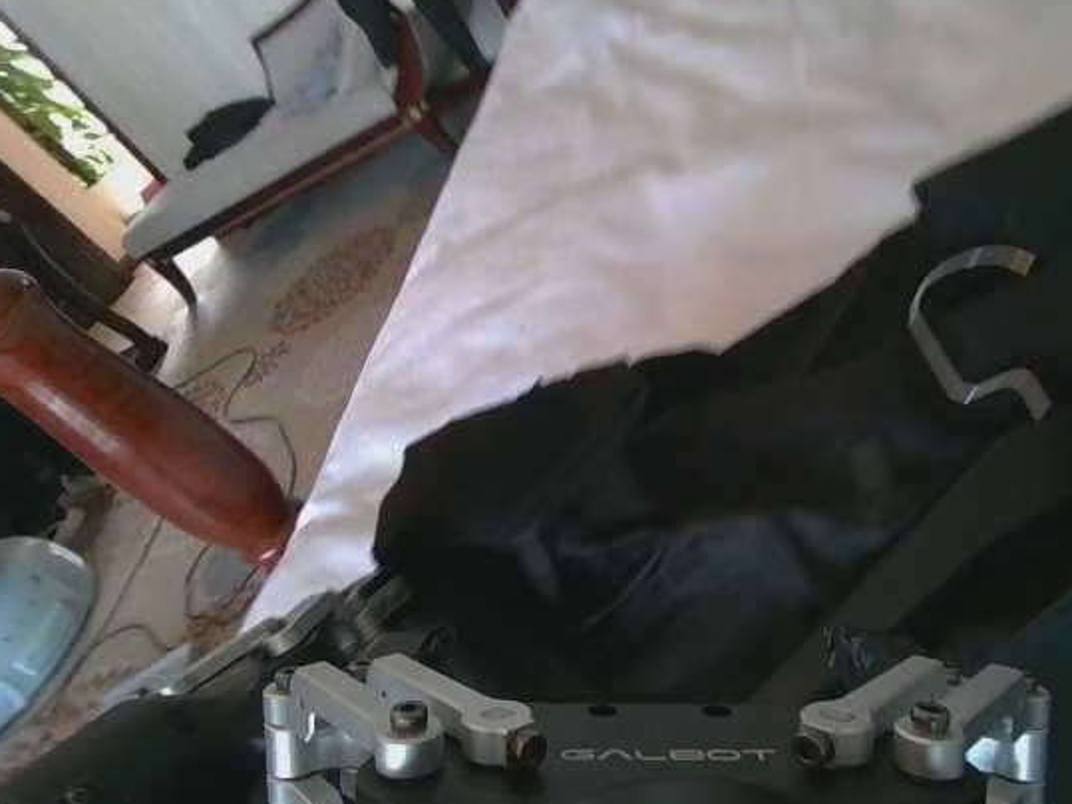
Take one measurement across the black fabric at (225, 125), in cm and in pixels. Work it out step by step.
Physical span ≈ 40.9 cm
Edges: (192, 145), (269, 99)
Span in pixels = sqrt((269 - 192)^2 + (145 - 99)^2) = 90 px
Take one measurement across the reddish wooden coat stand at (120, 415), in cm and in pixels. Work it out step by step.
Physical span ≈ 8.7 cm
Edges: (85, 461), (149, 379)
Span in pixels = sqrt((149 - 85)^2 + (461 - 379)^2) = 104 px
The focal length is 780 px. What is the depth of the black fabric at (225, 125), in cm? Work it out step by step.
Distance from the camera = focal length * physical span / span in pixels = 780 * 40.9 / 90 = 354.5 cm
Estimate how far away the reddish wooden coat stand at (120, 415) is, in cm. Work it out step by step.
Distance from the camera = focal length * physical span / span in pixels = 780 * 8.7 / 104 = 65.2 cm
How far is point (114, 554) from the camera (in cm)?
221.2
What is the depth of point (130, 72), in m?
3.490
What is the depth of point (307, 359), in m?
2.427
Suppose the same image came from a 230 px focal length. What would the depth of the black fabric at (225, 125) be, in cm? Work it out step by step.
Distance from the camera = focal length * physical span / span in pixels = 230 * 40.9 / 90 = 104.5 cm
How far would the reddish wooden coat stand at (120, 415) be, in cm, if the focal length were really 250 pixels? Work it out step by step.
Distance from the camera = focal length * physical span / span in pixels = 250 * 8.7 / 104 = 20.9 cm
